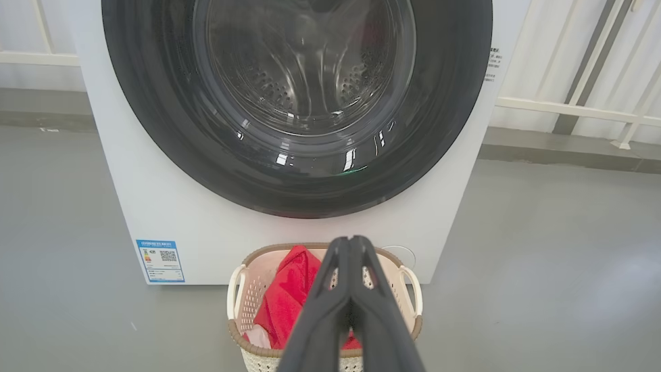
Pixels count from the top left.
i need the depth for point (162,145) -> Depth: 46.1 cm.
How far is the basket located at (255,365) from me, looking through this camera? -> About 43.4 cm.
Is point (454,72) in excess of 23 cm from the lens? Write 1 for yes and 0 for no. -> 1
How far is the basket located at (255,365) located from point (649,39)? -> 192.1 cm or so.
